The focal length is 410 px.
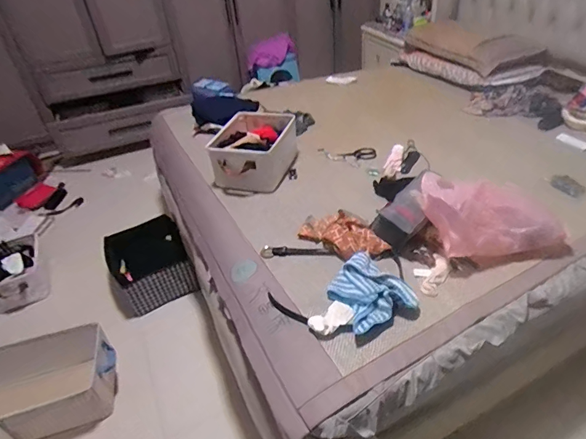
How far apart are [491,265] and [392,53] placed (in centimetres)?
192.7

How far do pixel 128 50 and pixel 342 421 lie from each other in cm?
223.1

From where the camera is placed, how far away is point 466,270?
1.06 m

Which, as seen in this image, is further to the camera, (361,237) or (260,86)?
(260,86)

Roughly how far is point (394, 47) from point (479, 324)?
2.13 m

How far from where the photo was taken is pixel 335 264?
1.15 metres

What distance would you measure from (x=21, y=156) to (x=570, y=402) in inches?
105.68

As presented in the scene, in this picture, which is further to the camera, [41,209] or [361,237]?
[41,209]

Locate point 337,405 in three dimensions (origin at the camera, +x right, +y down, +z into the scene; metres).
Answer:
(0.094, 0.386, 0.838)

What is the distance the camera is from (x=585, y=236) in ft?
3.69

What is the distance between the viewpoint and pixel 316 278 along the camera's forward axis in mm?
1143

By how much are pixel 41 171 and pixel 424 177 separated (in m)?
2.09

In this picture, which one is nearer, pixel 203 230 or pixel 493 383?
pixel 493 383

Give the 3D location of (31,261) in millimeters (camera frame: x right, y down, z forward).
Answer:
(-1048, 171, 1744)

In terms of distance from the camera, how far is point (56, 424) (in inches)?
52.05

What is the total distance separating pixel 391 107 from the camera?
75.96 inches

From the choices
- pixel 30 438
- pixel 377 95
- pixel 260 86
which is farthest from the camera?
pixel 260 86

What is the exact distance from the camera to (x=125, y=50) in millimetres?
2293

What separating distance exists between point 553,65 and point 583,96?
0.51 meters

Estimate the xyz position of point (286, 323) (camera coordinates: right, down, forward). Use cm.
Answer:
(-1.4, 25.7, 101.1)

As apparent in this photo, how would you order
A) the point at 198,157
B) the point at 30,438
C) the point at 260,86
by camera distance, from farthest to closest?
1. the point at 260,86
2. the point at 198,157
3. the point at 30,438

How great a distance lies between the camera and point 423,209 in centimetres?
115.4

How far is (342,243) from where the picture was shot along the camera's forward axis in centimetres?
113.9
